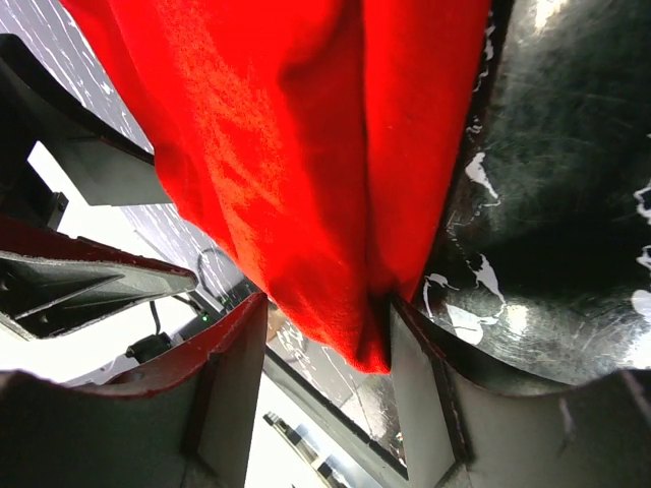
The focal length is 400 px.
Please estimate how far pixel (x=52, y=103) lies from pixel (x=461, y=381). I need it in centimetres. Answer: 22.7
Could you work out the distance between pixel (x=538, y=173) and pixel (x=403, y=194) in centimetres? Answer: 3.2
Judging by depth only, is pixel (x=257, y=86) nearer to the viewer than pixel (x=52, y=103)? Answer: yes
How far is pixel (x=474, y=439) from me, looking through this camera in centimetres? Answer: 6.0
